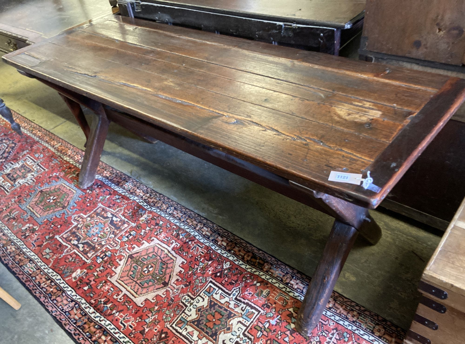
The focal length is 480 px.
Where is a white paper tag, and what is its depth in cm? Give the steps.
Location: (345, 177)
Opposite edges: (329, 175), (360, 179)
Size in pixels = √((360 - 329)² + (179 - 175)²) = 31 px
Actual size ≈ 10.1 cm
Depth = focal length × actual size / size in pixels = 480 × 10.1 / 31 = 156.4 cm
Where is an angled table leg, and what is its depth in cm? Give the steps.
Location: (333, 253)
Opposite edges: (306, 335), (349, 202)
Size in pixels = √((349 - 306)² + (335 - 202)²) = 140 px
Actual size ≈ 56.3 cm
Depth = focal length × actual size / size in pixels = 480 × 56.3 / 140 = 193.0 cm
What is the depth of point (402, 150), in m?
1.575
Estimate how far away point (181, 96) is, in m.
1.980
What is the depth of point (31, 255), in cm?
244.1
